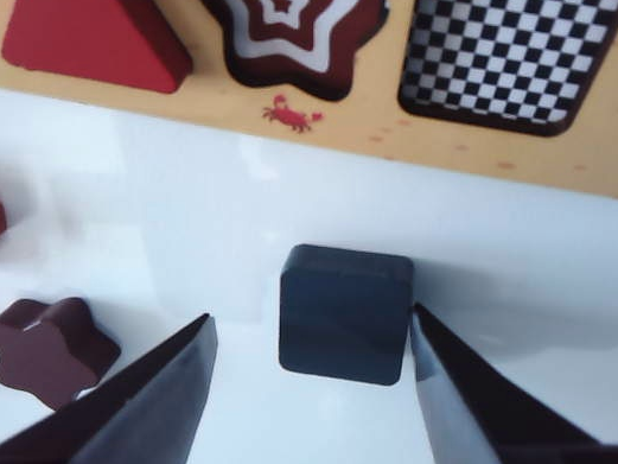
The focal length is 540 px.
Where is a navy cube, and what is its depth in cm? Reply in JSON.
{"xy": [345, 298], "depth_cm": 13.0}
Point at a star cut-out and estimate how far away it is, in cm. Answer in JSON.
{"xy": [304, 46], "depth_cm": 10.8}
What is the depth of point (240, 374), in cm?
16.3
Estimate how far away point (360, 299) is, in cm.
12.9
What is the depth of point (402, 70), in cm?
10.8
